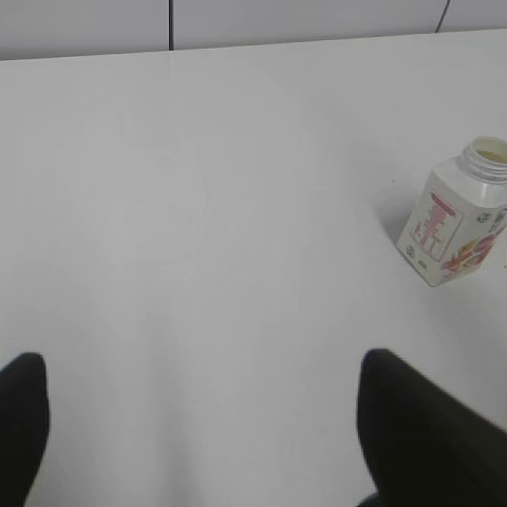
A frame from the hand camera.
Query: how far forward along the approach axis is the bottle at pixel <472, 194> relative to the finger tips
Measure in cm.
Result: The along-axis distance from the fingertips to the bottle at pixel <472, 194> works out to 20.6 centimetres.
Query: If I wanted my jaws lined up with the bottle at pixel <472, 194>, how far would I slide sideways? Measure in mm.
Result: With respect to the gripper tips, the lateral displacement of the bottle at pixel <472, 194> is 165 millimetres right.
